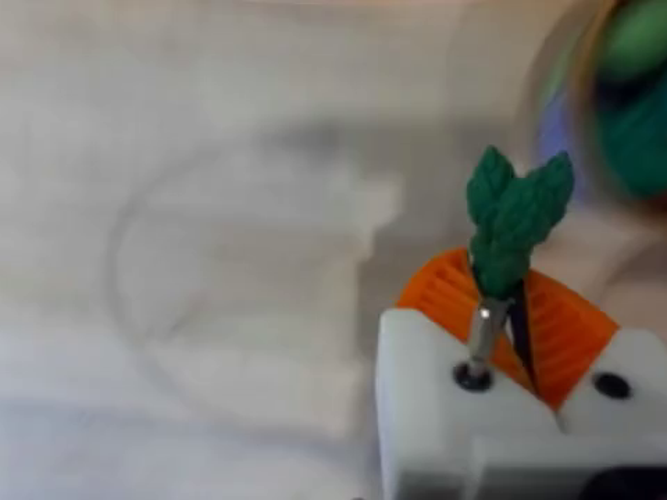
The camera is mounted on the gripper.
**Question:** Give the depth of point <496, 104> relative to the camera. Measure in m.
**Answer:** approx. 0.328 m

**Question:** Give an estimate of the distance between point <321, 93> and point <393, 285>. Measure in m.
**Answer:** approx. 0.138 m

**Question:** In this picture, how far from the camera is point <393, 285>? Measure in m.
**Answer:** approx. 0.350 m

**Question:** Distance of point <152, 252> relative to point <99, 407>? Measure in m.
**Answer:** approx. 0.119 m

